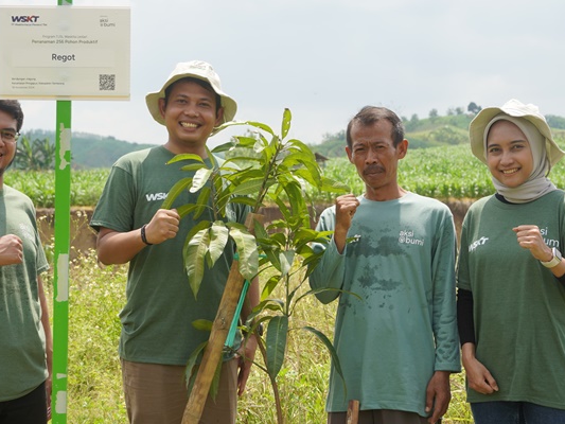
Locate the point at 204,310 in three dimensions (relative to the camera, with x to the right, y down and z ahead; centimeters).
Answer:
(-29, 36, 265)

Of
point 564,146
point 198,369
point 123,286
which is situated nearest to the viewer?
point 198,369

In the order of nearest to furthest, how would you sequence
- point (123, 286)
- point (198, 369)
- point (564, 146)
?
point (198, 369) < point (123, 286) < point (564, 146)

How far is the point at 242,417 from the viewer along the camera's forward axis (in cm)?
405

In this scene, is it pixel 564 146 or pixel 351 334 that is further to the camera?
pixel 564 146

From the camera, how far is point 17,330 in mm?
2517

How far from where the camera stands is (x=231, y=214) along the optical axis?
266cm

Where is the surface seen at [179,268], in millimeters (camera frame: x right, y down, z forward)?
(-372, 205, 2620)

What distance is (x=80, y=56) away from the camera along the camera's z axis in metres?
2.57

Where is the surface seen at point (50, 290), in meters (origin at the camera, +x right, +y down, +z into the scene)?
(-2.26, 0.77, 7.02)

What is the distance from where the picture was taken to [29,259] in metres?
2.63

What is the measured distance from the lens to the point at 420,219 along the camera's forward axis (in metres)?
2.69

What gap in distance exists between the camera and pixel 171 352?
2.59 metres

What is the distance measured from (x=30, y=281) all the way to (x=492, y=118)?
5.96ft

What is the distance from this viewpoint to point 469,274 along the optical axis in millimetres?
2709

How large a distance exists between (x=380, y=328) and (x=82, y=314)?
11.7ft

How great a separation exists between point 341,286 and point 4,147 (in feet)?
4.33

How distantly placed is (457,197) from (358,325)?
13526 millimetres

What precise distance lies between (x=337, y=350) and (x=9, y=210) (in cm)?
131

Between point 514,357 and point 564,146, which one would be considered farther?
point 564,146

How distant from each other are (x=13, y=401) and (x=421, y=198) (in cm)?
167

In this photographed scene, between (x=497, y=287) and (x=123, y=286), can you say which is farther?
(x=123, y=286)

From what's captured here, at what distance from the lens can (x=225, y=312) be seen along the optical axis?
94.5 inches
